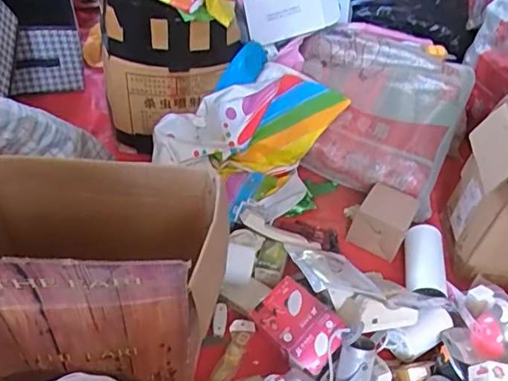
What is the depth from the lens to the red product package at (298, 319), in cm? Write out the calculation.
Edges: (267, 294), (333, 354)
Real span across the view ~ 15.7 cm
Span in the image = sqrt((333 - 267)**2 + (354 - 294)**2) = 89 px
Focal length ~ 510 px
Distance from the camera = focal length * real span / span in the image = 510 * 15.7 / 89 = 90.0 cm
